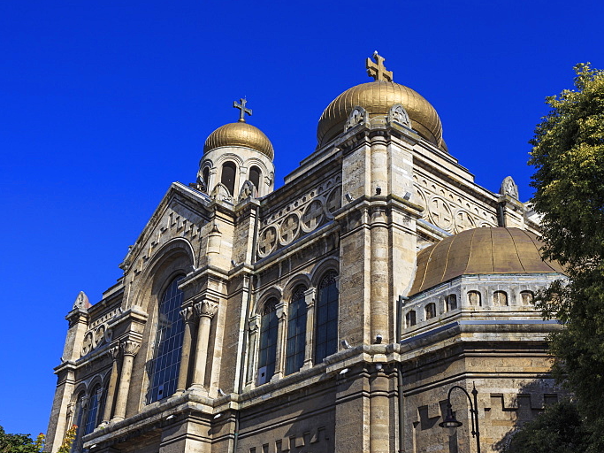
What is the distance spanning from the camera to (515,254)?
2288 centimetres

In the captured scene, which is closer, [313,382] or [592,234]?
[592,234]

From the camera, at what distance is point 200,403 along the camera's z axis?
26.6m

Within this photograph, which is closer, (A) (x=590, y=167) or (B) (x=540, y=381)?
(A) (x=590, y=167)

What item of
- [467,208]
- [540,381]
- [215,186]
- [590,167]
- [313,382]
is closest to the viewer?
[590,167]

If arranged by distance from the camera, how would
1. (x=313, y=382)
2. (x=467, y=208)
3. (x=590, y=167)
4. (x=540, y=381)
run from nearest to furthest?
(x=590, y=167), (x=540, y=381), (x=313, y=382), (x=467, y=208)

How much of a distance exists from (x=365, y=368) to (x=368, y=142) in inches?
311

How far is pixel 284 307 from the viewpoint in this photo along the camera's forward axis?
26919 mm

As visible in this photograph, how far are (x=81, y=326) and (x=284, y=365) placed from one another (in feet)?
53.5

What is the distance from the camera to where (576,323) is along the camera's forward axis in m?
14.0

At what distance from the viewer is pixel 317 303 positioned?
2572cm

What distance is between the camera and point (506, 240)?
23.5 metres

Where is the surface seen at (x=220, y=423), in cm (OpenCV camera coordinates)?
(-263, 637, 2638)

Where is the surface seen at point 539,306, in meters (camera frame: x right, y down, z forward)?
(4.82, 1.63, 16.46)

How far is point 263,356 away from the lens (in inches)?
1067

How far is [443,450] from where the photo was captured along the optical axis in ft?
64.4

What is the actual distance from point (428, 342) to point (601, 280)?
26.4 feet

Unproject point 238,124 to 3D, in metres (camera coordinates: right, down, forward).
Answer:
(-3.10, -4.97, 39.55)

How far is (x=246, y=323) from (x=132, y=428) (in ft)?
18.2

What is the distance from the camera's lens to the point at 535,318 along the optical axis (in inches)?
808

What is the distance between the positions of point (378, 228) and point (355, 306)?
2586 millimetres

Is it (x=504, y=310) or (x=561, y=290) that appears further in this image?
(x=504, y=310)

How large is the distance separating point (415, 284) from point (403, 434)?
465 cm
